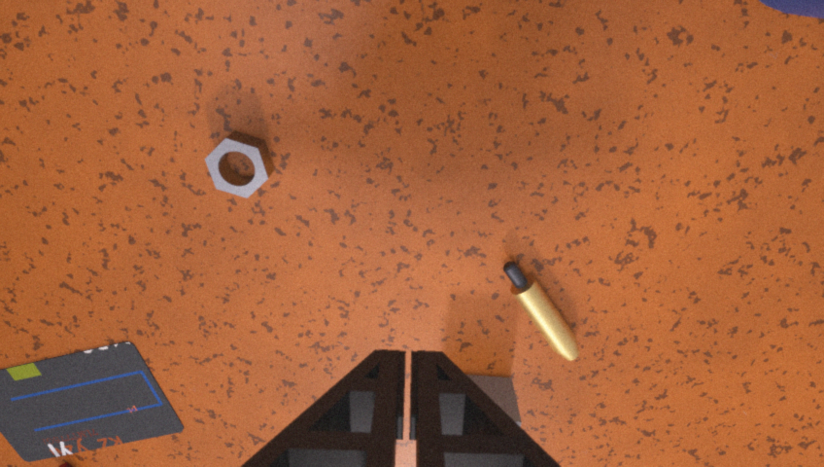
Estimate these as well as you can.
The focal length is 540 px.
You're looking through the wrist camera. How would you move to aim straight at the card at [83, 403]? left 15.1 centimeters; down 10.4 centimeters
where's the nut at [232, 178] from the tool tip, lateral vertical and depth left 6.4 centimeters; up 0.7 centimeters; forward 9.7 centimeters
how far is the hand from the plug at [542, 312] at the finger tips 11.6 centimeters
